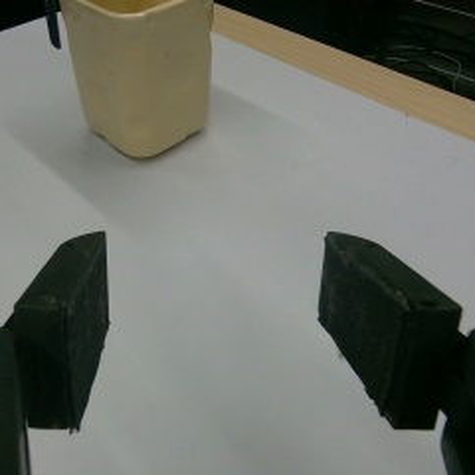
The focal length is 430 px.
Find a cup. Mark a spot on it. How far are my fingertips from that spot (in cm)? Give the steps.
Where the fingertips would meet: pixel (213, 262), depth ≈ 11.2 cm
Cup: pixel (141, 44), depth ≈ 25.4 cm
Ahead = object depth − fingertip depth = 25.4 − 11.2 = 14.2 cm
Right of the fingertips ≈ -3.1 cm
Down from the fingertips ≈ -12.0 cm
Distance = √(ahead² + right² + down²) = √(14.2² + (-3.1)² + (-12.0)²) = 18.8 cm
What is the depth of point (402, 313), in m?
0.07
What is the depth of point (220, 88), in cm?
39.5
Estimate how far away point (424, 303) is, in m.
0.07
